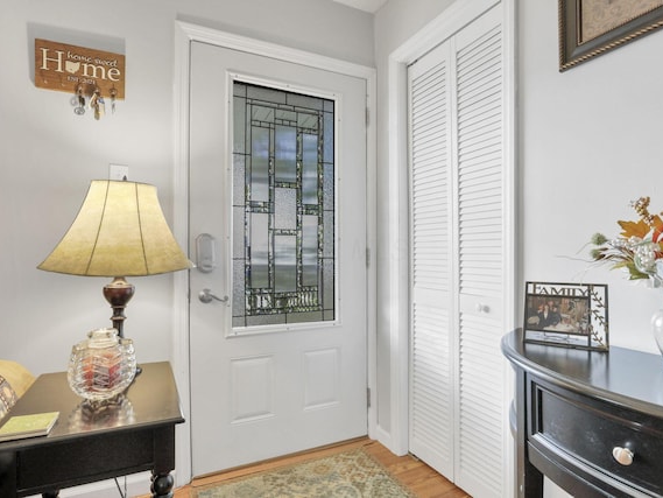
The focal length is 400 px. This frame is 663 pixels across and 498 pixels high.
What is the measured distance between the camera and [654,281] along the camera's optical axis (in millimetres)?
917

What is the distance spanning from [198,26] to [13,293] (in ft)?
4.88

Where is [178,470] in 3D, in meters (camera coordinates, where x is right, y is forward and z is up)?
(-0.74, 1.93, -1.07)

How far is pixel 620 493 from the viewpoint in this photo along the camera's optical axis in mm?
743

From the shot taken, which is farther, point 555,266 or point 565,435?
point 555,266

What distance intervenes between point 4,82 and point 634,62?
2313 mm

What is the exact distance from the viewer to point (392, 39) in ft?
7.45

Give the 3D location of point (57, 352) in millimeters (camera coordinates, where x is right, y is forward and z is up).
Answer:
(-1198, 1749, -454)

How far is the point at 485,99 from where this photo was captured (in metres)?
1.71

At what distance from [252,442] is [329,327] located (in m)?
0.73

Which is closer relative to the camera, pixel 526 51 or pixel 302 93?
pixel 526 51

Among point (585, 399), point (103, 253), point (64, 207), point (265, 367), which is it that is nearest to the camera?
point (585, 399)

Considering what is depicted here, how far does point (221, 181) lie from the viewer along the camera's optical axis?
205 cm

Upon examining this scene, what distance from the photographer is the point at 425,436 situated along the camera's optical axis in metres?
2.10

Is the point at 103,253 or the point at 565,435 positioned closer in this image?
the point at 565,435

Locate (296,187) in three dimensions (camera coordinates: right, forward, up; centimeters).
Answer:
(-19, 222, 34)

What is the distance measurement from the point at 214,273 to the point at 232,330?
31cm

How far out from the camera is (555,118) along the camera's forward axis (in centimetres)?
139

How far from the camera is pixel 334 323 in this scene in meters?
2.32

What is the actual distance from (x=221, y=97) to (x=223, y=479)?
1923 millimetres

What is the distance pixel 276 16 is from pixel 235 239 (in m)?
1.23

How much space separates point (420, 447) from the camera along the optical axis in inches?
84.1

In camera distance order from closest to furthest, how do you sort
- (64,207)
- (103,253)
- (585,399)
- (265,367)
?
1. (585,399)
2. (103,253)
3. (64,207)
4. (265,367)
